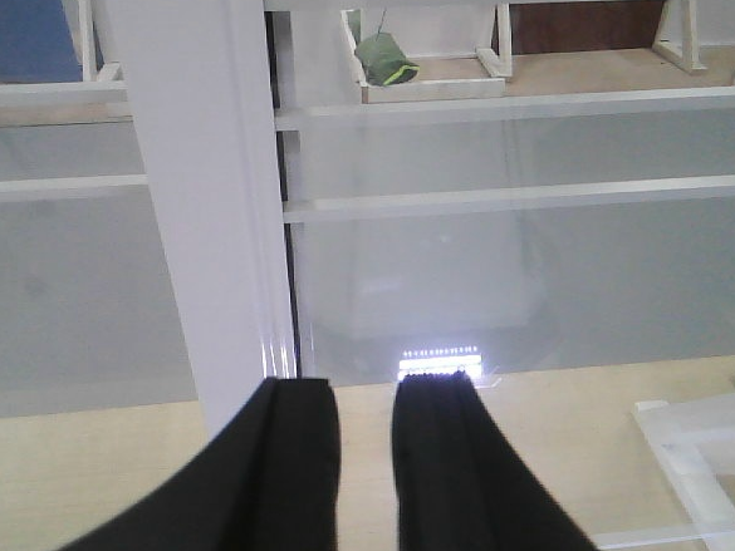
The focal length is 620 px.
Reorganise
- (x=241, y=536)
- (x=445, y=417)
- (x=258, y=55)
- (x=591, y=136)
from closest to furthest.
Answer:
(x=241, y=536) → (x=445, y=417) → (x=258, y=55) → (x=591, y=136)

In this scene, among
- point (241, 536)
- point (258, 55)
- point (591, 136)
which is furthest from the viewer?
point (591, 136)

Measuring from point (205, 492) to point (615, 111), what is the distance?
38.0 centimetres

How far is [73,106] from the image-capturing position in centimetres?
38.5

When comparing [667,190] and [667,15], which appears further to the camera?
[667,190]

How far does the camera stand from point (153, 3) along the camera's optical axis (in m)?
0.313

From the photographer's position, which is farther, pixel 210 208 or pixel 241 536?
pixel 210 208

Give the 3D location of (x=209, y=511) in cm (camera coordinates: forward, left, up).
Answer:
(7.5, 1.9, -2.8)

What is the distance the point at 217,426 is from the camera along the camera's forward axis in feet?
1.669

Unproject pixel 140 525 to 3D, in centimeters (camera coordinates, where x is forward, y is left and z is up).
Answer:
(7.3, 2.6, -2.9)

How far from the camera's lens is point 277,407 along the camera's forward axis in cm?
10.2

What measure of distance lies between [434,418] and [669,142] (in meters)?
0.382

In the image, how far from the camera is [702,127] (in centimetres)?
40.4

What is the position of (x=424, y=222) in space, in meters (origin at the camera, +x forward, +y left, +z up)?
(0.433, -0.040, 0.037)

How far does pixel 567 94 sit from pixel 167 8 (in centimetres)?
23.4

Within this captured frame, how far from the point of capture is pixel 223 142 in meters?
0.361

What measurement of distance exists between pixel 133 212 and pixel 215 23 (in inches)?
6.00

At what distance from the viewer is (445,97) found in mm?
372

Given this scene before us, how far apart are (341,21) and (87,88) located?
160mm

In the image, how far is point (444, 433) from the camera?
9.2 centimetres

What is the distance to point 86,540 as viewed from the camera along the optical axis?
0.076m

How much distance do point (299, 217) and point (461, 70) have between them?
136 mm
